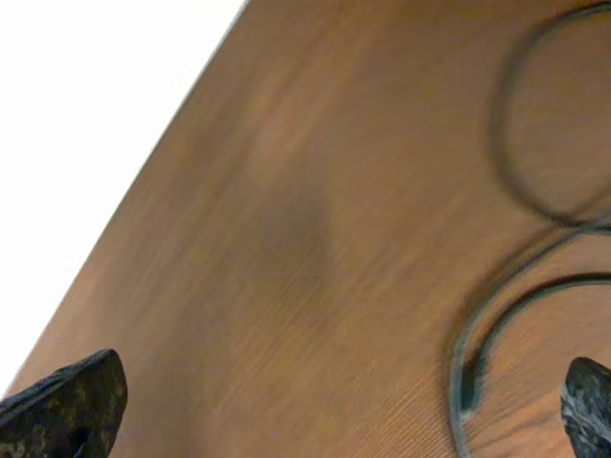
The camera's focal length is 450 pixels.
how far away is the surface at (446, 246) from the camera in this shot 31.6 centimetres
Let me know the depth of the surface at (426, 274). 32.3 centimetres
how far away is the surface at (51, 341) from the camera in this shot 55.9 centimetres
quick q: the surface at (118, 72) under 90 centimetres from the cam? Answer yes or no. Yes
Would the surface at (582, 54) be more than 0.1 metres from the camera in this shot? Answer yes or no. Yes
